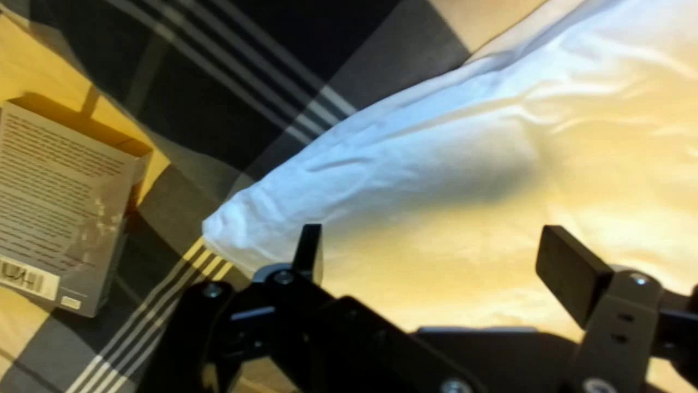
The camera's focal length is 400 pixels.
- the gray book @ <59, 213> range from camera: 0.336 m.
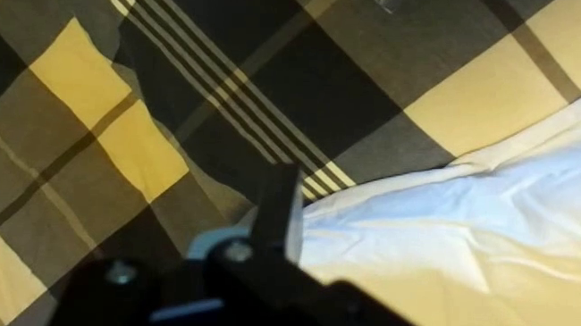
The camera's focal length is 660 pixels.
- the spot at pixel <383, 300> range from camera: 0.401 m.
